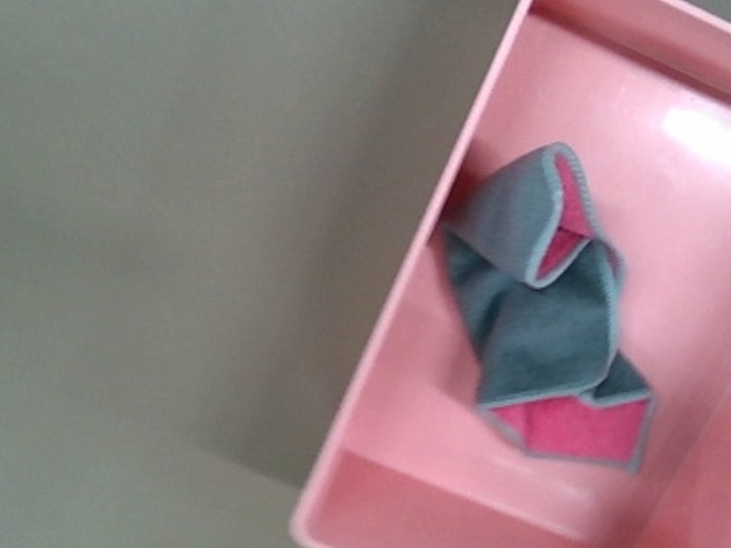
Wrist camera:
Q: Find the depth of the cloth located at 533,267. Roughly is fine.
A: 15 in.
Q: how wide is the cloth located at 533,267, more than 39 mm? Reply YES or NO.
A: YES.
